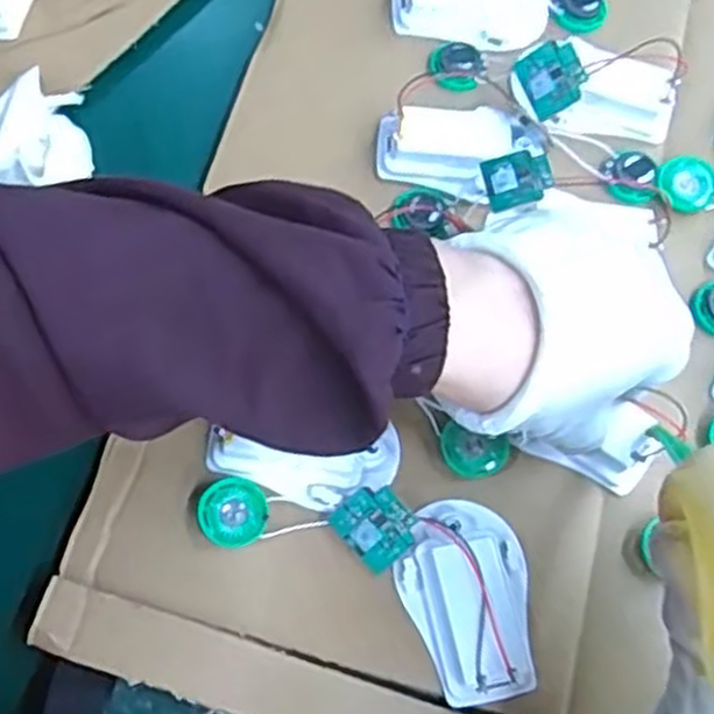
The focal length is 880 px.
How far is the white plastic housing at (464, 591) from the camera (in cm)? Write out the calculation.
Edge pixels: (437, 501), (504, 702)
Physical span ≈ 8.6 cm
Span in pixels = sqrt((504 - 437)^2 + (702 - 501)^2) = 212 px
Depth = focal length * physical span / span in pixels = 880 * 8.6 / 212 = 35.7 cm
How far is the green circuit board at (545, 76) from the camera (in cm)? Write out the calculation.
Edge pixels: (517, 100), (579, 57)
Physical span ≈ 3.6 cm
Span in pixels = sqrt((579 - 517)^2 + (100 - 57)^2) = 75 px
Depth = focal length * physical span / span in pixels = 880 * 3.6 / 75 = 42.2 cm
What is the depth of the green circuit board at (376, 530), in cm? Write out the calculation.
Edge pixels: (349, 496), (403, 555)
Physical span ≈ 3.3 cm
Span in pixels = sqrt((403 - 349)^2 + (555 - 496)^2) = 80 px
Depth = focal length * physical span / span in pixels = 880 * 3.3 / 80 = 36.3 cm
